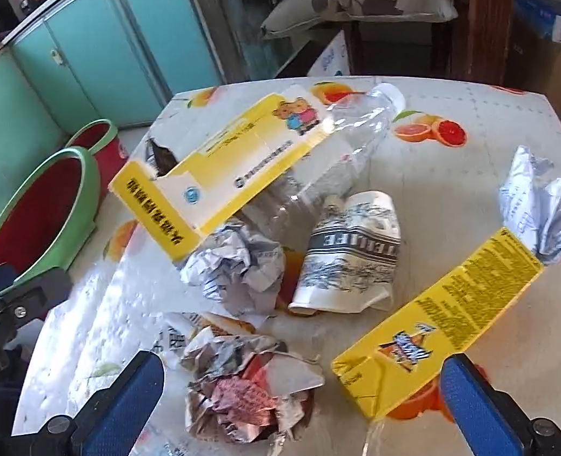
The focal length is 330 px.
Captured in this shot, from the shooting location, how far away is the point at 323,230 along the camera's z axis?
219 millimetres

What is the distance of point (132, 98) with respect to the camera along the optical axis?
1.228m

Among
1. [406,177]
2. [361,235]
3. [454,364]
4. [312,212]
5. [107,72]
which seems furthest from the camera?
[107,72]

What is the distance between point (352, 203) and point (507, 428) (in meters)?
0.176

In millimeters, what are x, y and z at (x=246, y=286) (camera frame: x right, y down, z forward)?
(-23, 39, 219)

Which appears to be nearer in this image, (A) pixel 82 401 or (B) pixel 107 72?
(A) pixel 82 401

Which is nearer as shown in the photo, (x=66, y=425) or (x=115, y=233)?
(x=66, y=425)

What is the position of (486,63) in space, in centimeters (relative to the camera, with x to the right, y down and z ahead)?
(32.4, -27.5, 41.6)

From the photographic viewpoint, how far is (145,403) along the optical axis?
0.090 meters

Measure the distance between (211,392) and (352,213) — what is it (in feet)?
0.461

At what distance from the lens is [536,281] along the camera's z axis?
197 mm

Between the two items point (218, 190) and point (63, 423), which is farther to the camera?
point (218, 190)

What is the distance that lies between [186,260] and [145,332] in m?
0.090

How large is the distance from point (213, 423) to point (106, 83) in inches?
56.55

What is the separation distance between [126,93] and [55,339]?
4.074 feet

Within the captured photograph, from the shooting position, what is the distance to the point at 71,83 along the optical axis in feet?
4.009

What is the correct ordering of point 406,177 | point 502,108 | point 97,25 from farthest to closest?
point 97,25 > point 502,108 > point 406,177

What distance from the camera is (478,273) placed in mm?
157

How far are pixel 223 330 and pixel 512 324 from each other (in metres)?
0.198

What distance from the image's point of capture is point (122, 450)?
0.234 ft

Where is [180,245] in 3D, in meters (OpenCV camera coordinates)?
(-0.065, 0.010, 0.208)

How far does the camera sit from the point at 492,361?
0.574 ft

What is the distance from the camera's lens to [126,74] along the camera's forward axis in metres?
1.126
